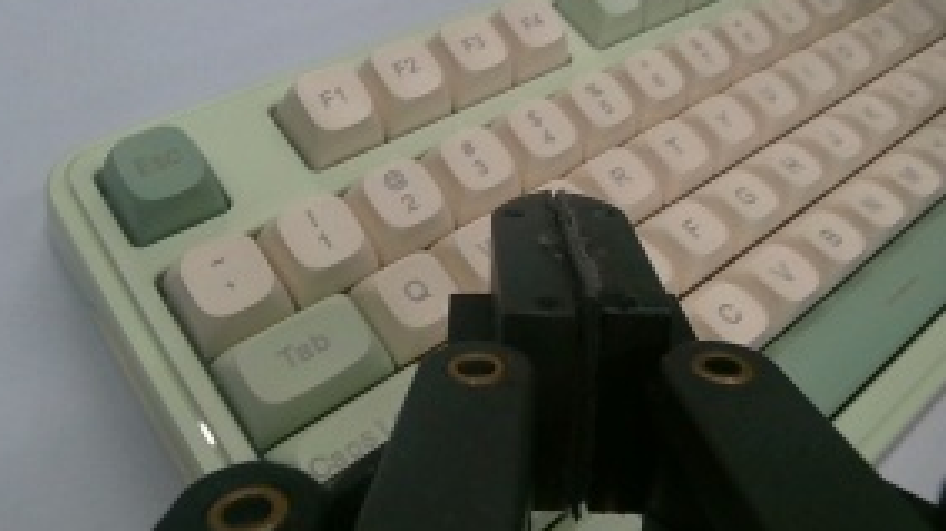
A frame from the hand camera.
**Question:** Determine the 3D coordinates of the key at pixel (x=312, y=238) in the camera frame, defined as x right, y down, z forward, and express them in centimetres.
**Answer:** (-3.1, -0.1, 13.5)

